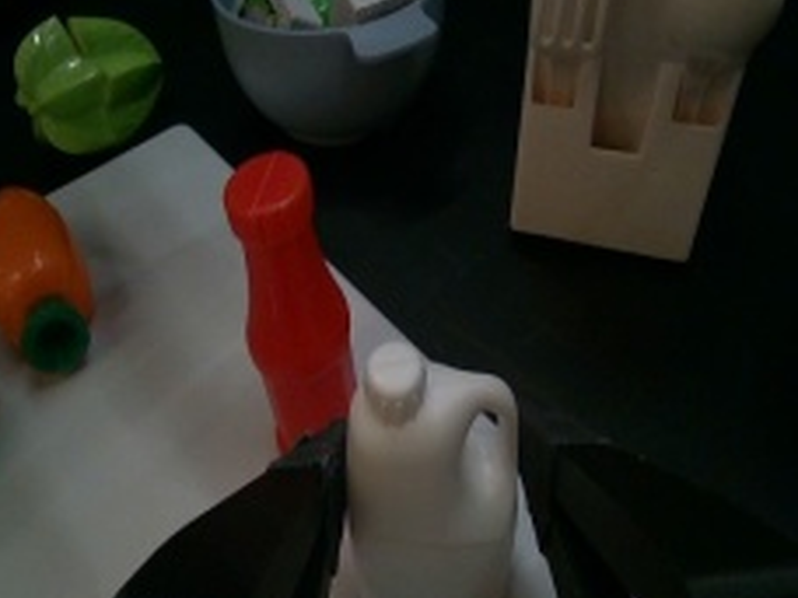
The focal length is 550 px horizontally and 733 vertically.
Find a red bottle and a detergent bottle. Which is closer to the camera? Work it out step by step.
Red bottle: at (299, 316), depth ≈ 14.0 cm
Detergent bottle: at (432, 449), depth ≈ 11.6 cm
Depths: 11.6 < 14.0
Closer to the camera: detergent bottle
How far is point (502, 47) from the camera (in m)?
0.353
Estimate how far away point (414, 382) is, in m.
0.113
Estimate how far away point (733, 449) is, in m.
0.174
